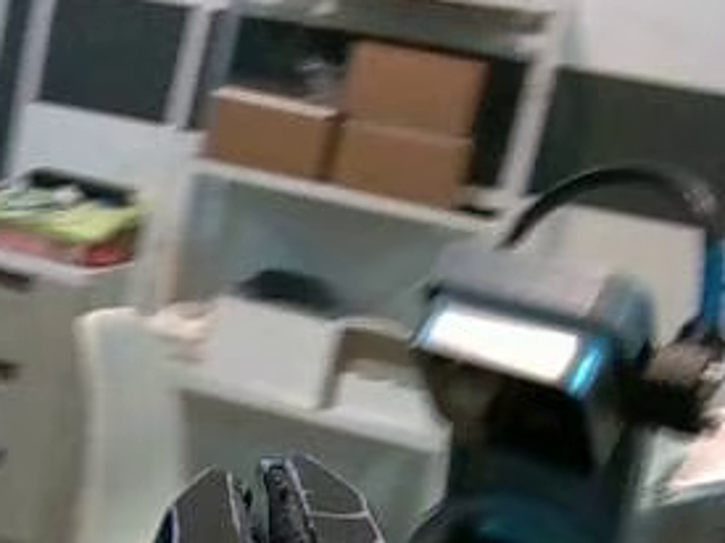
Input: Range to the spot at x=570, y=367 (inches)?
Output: 9 in
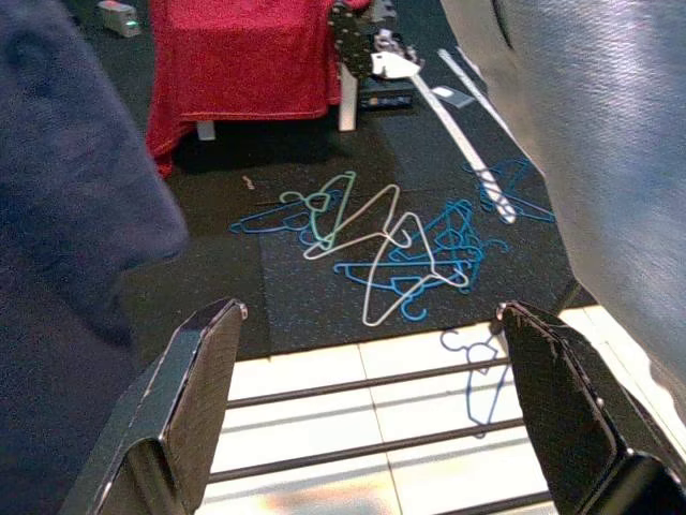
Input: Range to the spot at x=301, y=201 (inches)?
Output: 47 in
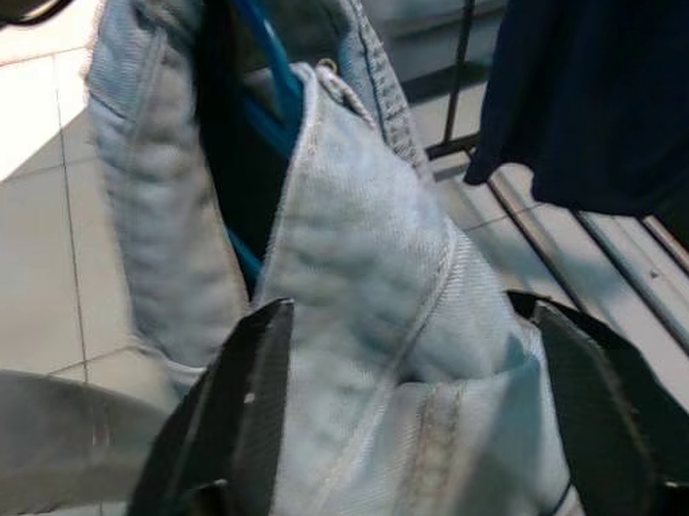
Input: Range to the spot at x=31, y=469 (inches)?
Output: 16 in
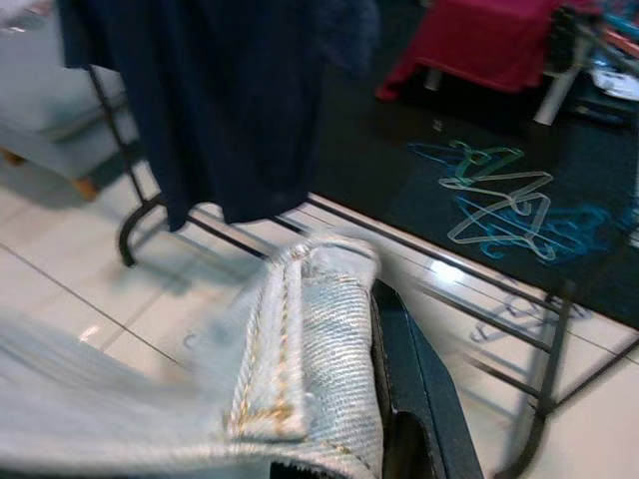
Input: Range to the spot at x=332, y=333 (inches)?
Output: 3 in
